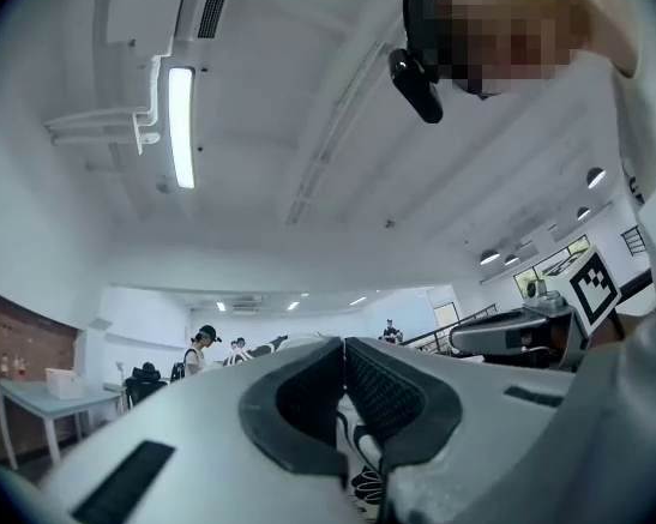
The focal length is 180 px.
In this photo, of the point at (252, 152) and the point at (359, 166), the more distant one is the point at (359, 166).
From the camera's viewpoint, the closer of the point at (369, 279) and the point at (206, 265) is the point at (206, 265).
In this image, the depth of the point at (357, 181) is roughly 2.91 m.
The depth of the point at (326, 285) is 3.20 m.
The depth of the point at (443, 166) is 2.67 m.
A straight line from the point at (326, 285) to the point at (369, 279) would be 1.01 m long.
